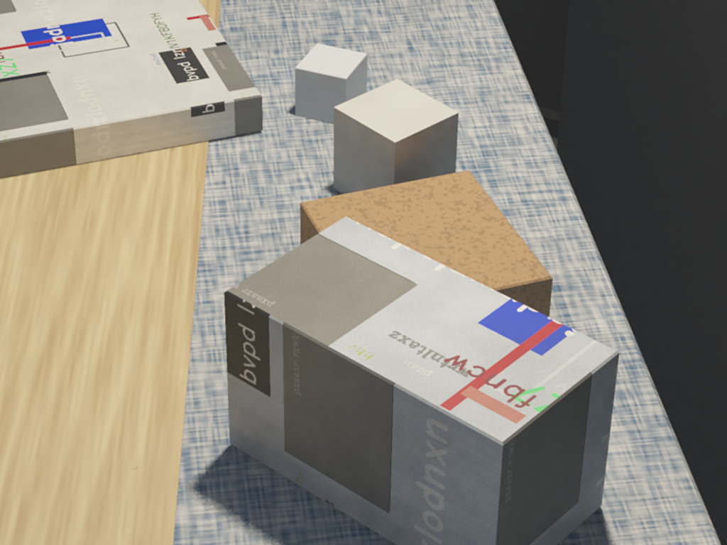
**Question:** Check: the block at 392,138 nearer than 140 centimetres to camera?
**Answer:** Yep.

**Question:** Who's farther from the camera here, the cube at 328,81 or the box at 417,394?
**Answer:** cube

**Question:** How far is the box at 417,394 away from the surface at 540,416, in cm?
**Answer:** 4.2

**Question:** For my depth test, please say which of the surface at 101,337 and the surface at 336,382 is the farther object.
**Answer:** surface at 101,337

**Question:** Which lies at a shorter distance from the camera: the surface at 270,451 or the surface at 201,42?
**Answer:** surface at 270,451

